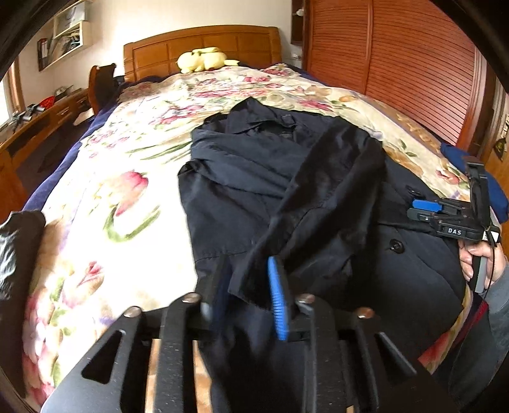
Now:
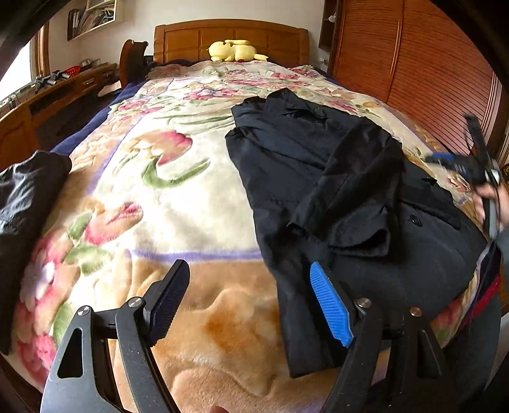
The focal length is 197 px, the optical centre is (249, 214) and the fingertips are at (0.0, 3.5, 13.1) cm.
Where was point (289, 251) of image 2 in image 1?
[224, 326]
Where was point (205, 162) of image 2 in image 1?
[157, 210]
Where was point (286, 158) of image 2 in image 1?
[240, 192]
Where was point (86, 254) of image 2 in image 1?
[64, 317]
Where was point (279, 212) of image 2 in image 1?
[220, 274]
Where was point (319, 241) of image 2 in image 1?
[258, 310]
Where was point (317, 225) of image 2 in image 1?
[256, 288]
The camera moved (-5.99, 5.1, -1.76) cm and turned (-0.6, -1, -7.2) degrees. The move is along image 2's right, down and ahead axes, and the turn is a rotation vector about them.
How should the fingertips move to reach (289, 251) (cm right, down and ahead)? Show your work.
Match in image 1: (224, 326)
Lens distortion: large, but it mostly cancels out here
Corrected for the turn = (224, 326) rotated by (0.6, 1, 7.2) degrees = (214, 319)
Disparity in x = 214 − 289 = -75 px
Pixels from centre = 214 − 249 = -35 px
Depth = (focal length × move right − pixels from centre × move ahead) / disparity = (197 × (-5.99) − (-35) × (-1.76)) / (-75) = (-1180.03 − 61.6) / (-75) = -1241.63 / (-75) = 16.6 cm
Right of the camera = (x − centre x) × depth / focal length = (289 − 249) × 16.6 / 197 = 3.4 cm
Down from the camera = (y − centre y) × depth / focal length = (251 − 214) × 16.6 / 197 = 3.1 cm
Offset = (right, down, depth) − fingertips = (3.4, 3.1, 16.6) − (0.0, 3.5, 13.1) = (3.4, -0.4, 3.5) cm
If I closed now, would that point be between the fingertips? no
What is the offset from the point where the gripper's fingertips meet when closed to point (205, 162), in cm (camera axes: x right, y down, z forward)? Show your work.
Match in image 1: (157, 210)
Lens distortion: too large to triangulate
Depth by eye ≈ 28.2 cm
Right of the camera ≈ -6.6 cm
Down from the camera ≈ -7.7 cm
Offset = (right, down, depth) − fingertips = (-6.6, -7.7, 28.2) − (0.0, 3.5, 13.1) = (-6.6, -11.2, 15.1) cm
If I closed now, would that point be between the fingertips? no
